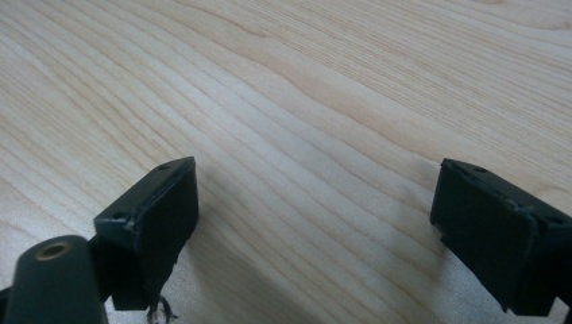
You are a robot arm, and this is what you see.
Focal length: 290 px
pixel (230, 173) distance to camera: 12 centimetres
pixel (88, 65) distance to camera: 14 centimetres
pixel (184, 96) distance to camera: 14 centimetres
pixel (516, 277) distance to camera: 7 centimetres
